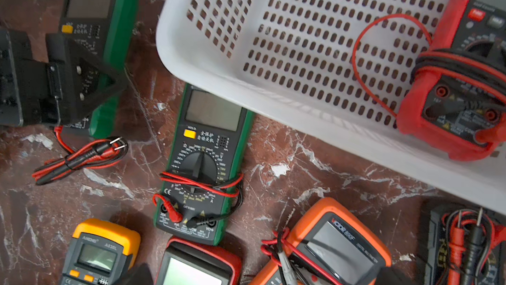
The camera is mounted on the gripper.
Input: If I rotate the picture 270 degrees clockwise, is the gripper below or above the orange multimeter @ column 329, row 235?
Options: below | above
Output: below
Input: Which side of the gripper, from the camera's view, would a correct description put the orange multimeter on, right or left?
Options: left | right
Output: right
